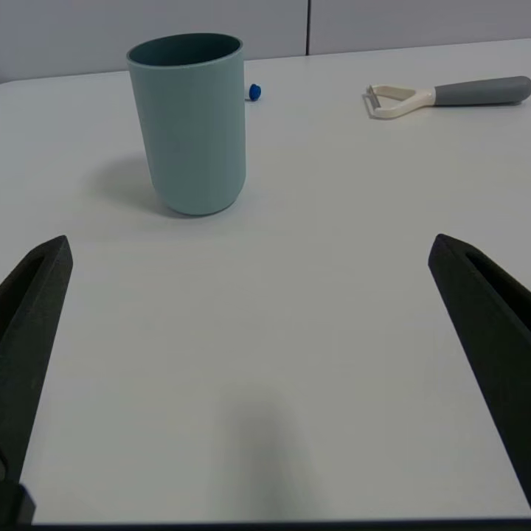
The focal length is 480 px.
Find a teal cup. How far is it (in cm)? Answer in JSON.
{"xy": [189, 122], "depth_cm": 28.5}
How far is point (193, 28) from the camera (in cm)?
57.6
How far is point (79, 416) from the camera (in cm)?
22.0
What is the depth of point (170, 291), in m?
0.281
